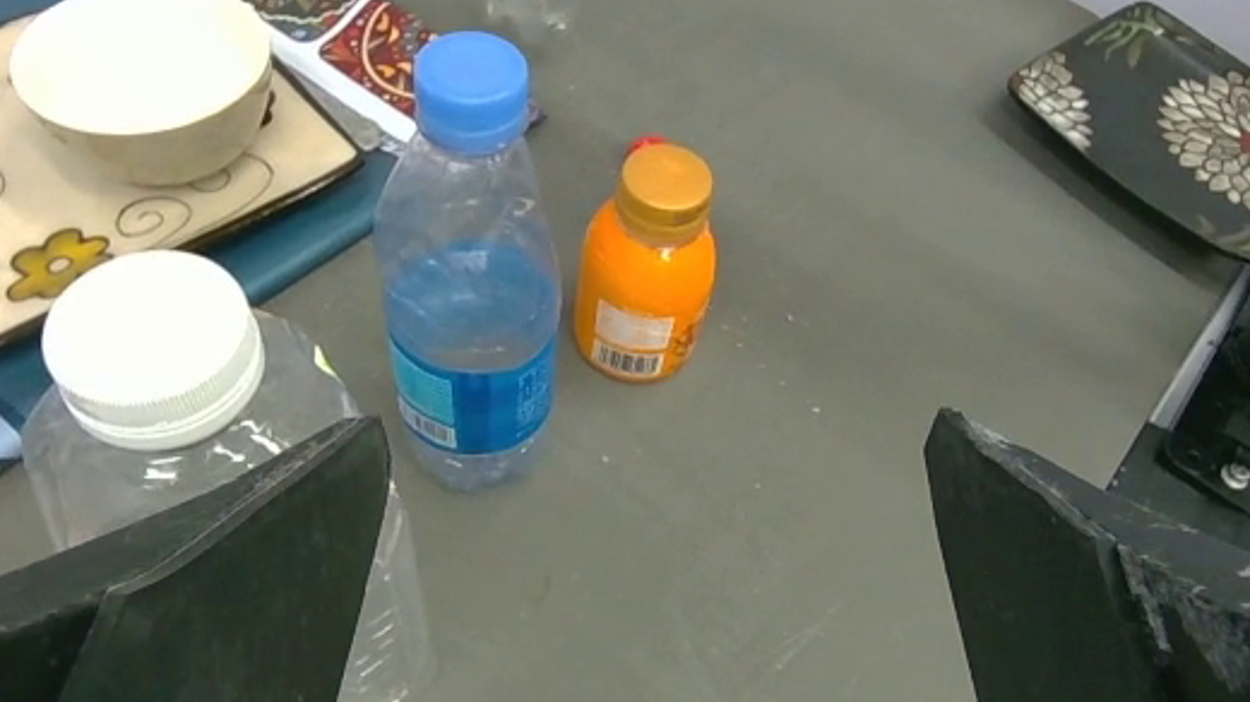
which is longer irl, the bottle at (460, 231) or the blue cap at (472, 73) -> bottle
Which direction on screen, down or up, brings the white cap at (150, 340) to the blue cap at (472, 73)? -> up
The bottle doesn't move, so does the white cap at (150, 340) have to travel farther from the camera or closer to the camera to get to it? -> farther
Judging by the photo, is the bottle more to the left or more to the right than the white cap at (150, 340)? -> right
The white cap at (150, 340) stays put; if you carried the blue cap at (472, 73) there, would you move it right or left across the image? -> left
Starting from the bottle, which way in the image do you go to reach the white cap at (150, 340): up or down? -> down
